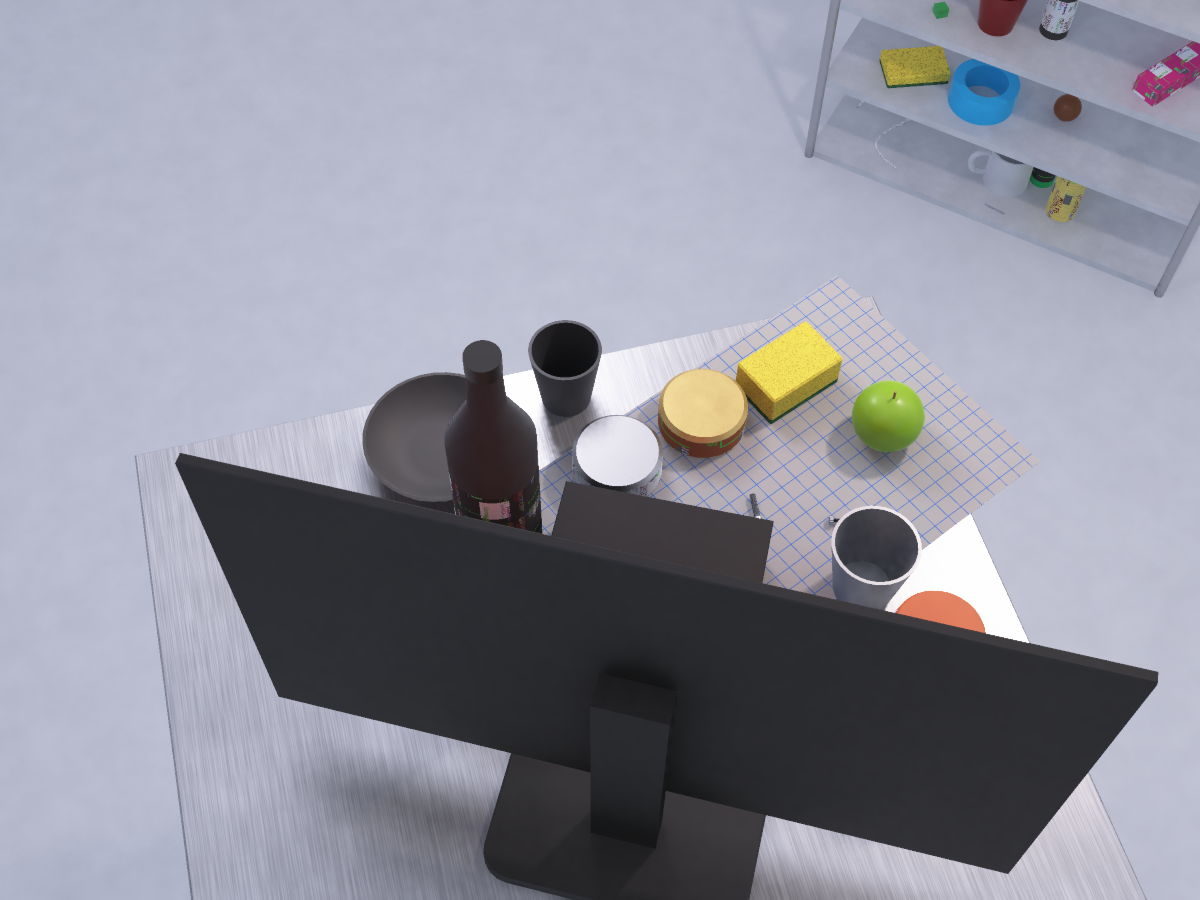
Q: When you look at this picture and think about how far things are from the camera, which would you say is nearer, the sponge at (788, 372) or the monitor at (660, 688)? Format: JSON
A: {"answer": "monitor"}
Q: Camera distance of the can at (702, 413) (meters)? Format: JSON
A: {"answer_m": 1.45}
Q: Can you tell how far the spot at pixel (886, 139) is from the camera (meters)? Format: JSON
A: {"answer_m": 2.88}
Q: Who's farther from the camera here, the spot at pixel (235, 550) or the spot at pixel (439, 446)? Format: JSON
A: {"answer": "spot at pixel (439, 446)"}
Q: between the spot at pixel (331, 329) and the spot at pixel (472, 445) which is further from camera
Format: JSON
A: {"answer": "spot at pixel (331, 329)"}
Q: Compare the spot at pixel (605, 715) with the spot at pixel (547, 803): which one is closer to the camera? Format: JSON
A: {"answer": "spot at pixel (605, 715)"}
